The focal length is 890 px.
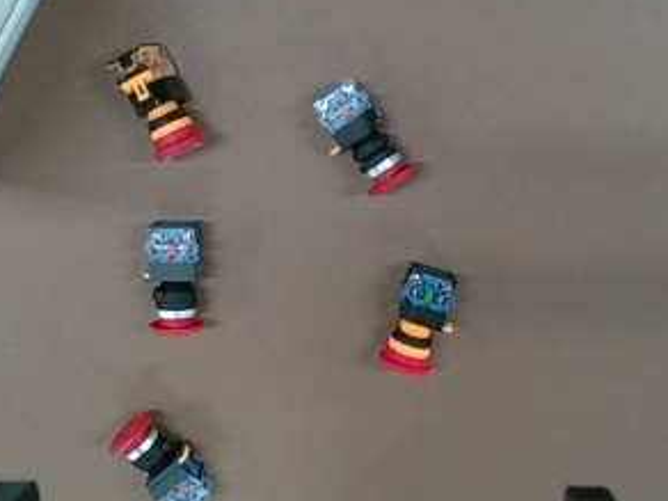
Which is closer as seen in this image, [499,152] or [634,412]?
[499,152]

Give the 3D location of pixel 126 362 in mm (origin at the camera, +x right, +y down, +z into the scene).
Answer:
(-153, 82, 666)

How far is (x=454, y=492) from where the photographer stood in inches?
27.01

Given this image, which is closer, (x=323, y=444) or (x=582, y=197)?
(x=582, y=197)

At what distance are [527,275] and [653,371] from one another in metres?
0.122

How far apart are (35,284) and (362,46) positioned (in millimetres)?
293

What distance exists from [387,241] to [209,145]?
0.474 feet

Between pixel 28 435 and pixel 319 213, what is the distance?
0.278m

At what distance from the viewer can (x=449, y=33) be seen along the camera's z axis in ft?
1.989

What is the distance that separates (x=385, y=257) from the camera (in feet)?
2.113

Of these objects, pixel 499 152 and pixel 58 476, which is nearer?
pixel 499 152

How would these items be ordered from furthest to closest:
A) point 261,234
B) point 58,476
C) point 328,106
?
point 58,476, point 261,234, point 328,106

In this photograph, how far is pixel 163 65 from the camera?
0.597 meters

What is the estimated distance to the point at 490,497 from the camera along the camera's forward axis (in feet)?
2.253

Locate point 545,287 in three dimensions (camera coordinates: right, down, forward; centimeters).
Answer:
(15.5, 2.6, 64.7)

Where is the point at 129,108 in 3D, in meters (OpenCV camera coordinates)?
(-0.143, -0.100, 0.622)

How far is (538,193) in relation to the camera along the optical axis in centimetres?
63.1

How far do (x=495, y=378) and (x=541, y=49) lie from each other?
9.58 inches

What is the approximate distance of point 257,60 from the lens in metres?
0.613

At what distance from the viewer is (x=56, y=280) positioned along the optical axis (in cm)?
65.3

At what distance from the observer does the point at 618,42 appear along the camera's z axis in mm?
606

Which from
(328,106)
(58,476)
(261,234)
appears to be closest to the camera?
(328,106)

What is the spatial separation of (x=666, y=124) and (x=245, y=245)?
313 millimetres
